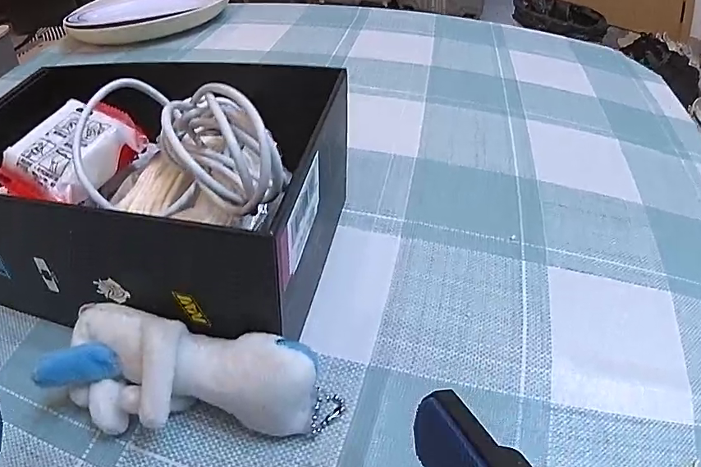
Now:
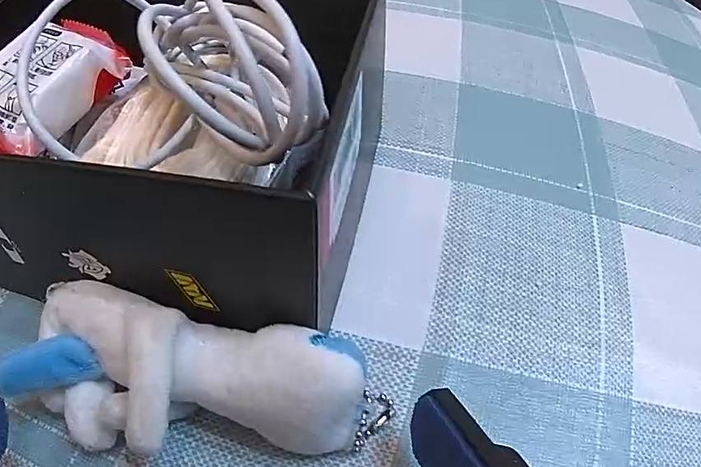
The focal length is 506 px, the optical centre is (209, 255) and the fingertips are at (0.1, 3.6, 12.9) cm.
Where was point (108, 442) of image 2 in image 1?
[123, 426]
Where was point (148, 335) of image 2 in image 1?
[158, 339]
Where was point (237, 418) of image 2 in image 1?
[222, 405]
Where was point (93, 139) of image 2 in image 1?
[119, 197]
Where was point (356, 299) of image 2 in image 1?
[319, 326]
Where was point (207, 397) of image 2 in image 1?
[201, 389]
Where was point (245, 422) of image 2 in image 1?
[228, 409]
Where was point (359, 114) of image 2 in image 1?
[315, 182]
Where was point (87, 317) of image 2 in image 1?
[111, 329]
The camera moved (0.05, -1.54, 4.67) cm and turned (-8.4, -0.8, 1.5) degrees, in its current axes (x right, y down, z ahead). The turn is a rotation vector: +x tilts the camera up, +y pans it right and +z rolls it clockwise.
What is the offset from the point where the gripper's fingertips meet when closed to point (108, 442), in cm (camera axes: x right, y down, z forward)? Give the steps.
Same point in image 1: (123, 426)
Lens distortion: small
With the camera's turn undone = (123, 426) rotated by (8.4, 0.8, -1.5) degrees = (137, 348)
Parallax in y = 348 - 442 = -94 px
Pixels from centre = 348 - 255 = 93 px
Depth = (focal length * move down - pixels from centre * move ahead) / parallax = (506 * (-1.54) - 93 * 4.67) / (-94) = (-779.24 - 434.31) / (-94) = -1213.55 / (-94) = 12.9 cm
Right of the camera ~ -2.8 cm
Down from the camera ~ 5.1 cm
Offset = (right, down, depth) - fingertips = (-2.8, 5.1, 12.9) - (0.1, 3.6, 12.9) = (-2.9, 1.5, 0.0) cm
Between the fingers? maybe
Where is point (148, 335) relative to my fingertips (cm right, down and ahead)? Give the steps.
Same point in image 1: (158, 339)
Lens distortion: small
With the camera's turn undone = (158, 339) rotated by (8.4, 0.8, -1.5) degrees = (167, 265)
Parallax in y = 265 - 335 = -70 px
Pixels from centre = 265 - 255 = 10 px
Depth = (focal length * move down - pixels from centre * move ahead) / parallax = (506 * (-1.54) - 10 * 4.67) / (-70) = (-779.24 - 46.7) / (-70) = -825.94 / (-70) = 11.8 cm
Right of the camera = (x - centre x) * depth / focal length = (148 - 209) * 11.8 / 506 = -1.4 cm
Down from the camera = (y - centre y) * depth / focal length = (335 - 255) * 11.8 / 506 = 1.9 cm
Offset = (right, down, depth) - fingertips = (-1.4, 1.9, 11.8) - (0.1, 3.6, 12.9) = (-1.5, -1.7, -1.1) cm
Between the fingers? no
